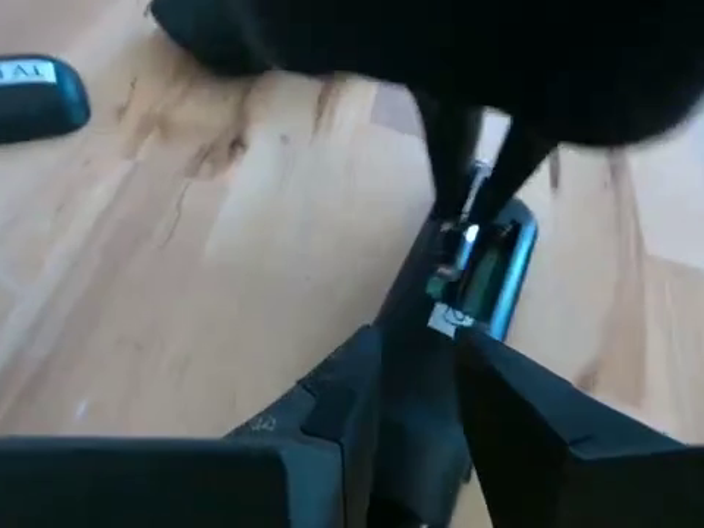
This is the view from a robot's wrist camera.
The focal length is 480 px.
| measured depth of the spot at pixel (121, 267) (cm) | 15.2 |
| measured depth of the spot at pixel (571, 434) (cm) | 5.8 |
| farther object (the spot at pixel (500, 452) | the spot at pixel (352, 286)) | spot at pixel (352, 286) |
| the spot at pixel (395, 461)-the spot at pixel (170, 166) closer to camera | spot at pixel (395, 461) |
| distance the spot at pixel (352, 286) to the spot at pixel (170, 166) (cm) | 8.3 |
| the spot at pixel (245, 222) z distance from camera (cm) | 17.2 |
